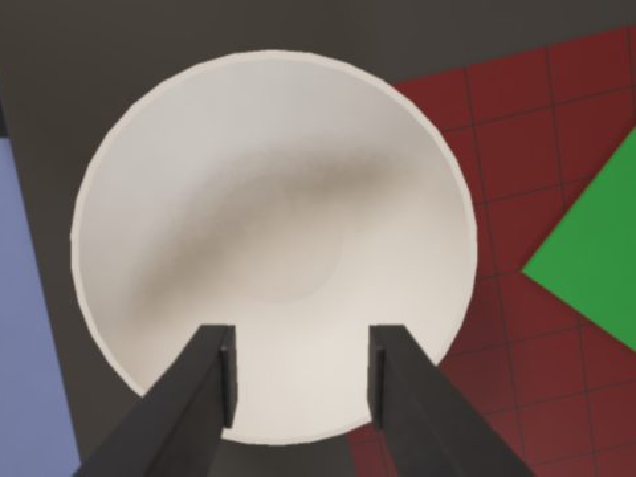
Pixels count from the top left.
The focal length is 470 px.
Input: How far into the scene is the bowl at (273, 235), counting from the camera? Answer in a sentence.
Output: Measured from the camera, the bowl at (273, 235) is 23.9 centimetres away.
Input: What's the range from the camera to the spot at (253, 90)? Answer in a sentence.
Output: In camera coordinates, the spot at (253, 90) has a depth of 19.9 centimetres.
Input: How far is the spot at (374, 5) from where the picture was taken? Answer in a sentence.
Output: From the viewpoint of this photo, the spot at (374, 5) is 22.5 centimetres away.
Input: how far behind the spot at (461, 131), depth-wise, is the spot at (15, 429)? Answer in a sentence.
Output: The distance from the camera to the spot at (15, 429) minus the distance to the spot at (461, 131) comes out to 67.2 centimetres.
